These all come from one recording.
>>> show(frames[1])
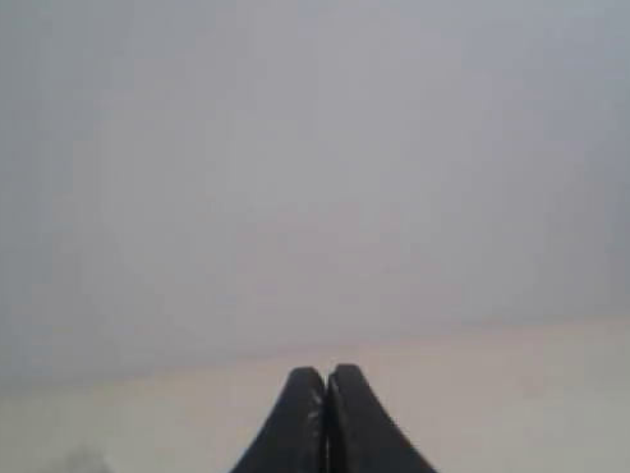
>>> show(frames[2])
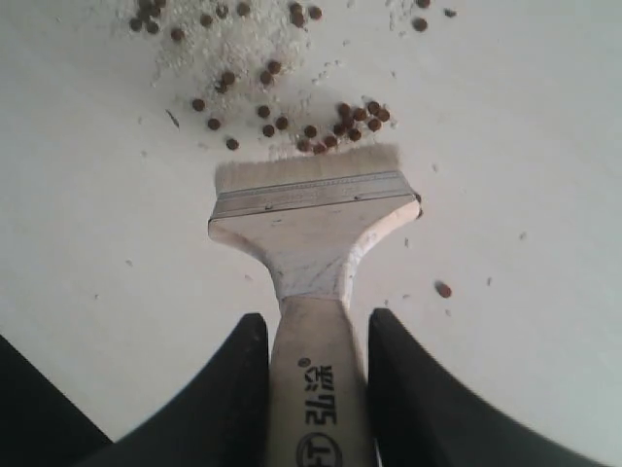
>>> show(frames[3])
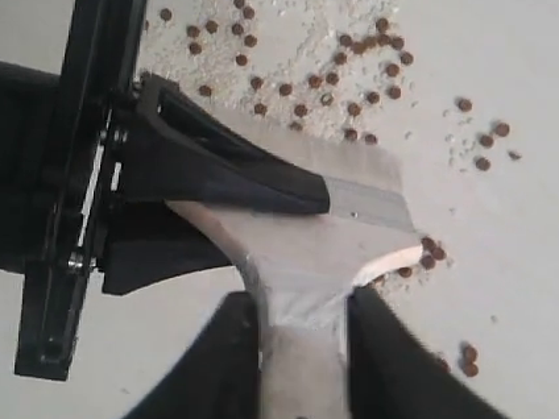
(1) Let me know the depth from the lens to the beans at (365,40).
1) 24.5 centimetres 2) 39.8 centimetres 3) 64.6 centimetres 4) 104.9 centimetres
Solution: 2)
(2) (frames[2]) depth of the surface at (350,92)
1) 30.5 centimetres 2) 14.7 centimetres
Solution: 1)
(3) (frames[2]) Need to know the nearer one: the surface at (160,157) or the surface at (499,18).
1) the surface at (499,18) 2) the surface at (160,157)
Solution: 1)
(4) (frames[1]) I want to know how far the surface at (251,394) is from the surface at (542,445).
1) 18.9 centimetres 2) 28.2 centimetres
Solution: 2)
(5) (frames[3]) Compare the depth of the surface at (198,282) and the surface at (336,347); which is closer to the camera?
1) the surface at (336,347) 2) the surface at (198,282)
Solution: 1)
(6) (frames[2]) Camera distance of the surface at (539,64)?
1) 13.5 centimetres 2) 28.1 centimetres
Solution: 2)
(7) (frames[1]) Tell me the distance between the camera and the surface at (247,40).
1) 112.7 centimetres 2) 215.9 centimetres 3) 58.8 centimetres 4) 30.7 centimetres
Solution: 3)
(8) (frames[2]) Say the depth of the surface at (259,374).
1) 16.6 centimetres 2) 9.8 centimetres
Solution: 2)
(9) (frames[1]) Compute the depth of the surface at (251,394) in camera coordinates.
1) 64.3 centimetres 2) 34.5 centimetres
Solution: 1)
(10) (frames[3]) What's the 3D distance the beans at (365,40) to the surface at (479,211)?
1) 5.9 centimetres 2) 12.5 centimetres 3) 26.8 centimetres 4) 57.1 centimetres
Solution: 2)
